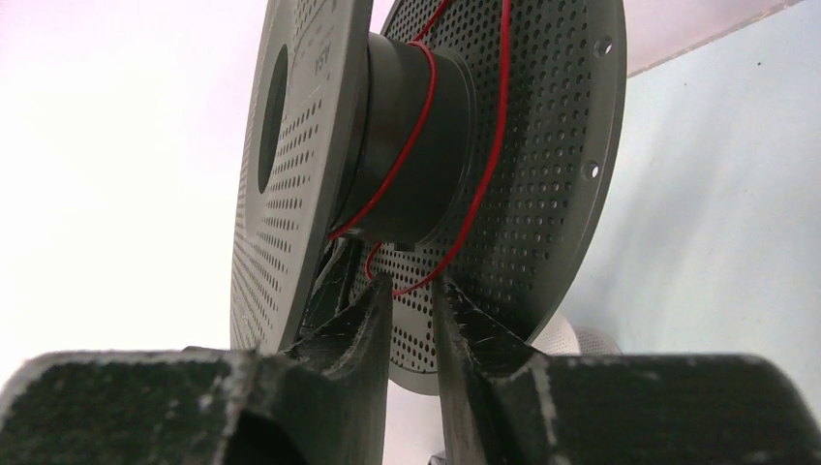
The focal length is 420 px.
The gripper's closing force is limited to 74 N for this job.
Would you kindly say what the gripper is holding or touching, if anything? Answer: The gripper's fingers appear to be at the lower edge of a dark grey spool, though it's hard to tell whether they are gripping it.
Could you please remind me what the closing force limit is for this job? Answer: The closing force limit is 74 N.
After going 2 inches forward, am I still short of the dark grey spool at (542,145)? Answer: no
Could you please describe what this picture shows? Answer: A dark grey spool with perforated flanges and a loose red strand around its core is seen close up beyond two black gripper fingers, against a pale background.
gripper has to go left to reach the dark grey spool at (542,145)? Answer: no
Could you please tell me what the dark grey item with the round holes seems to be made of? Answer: It seems to be made of plastic.
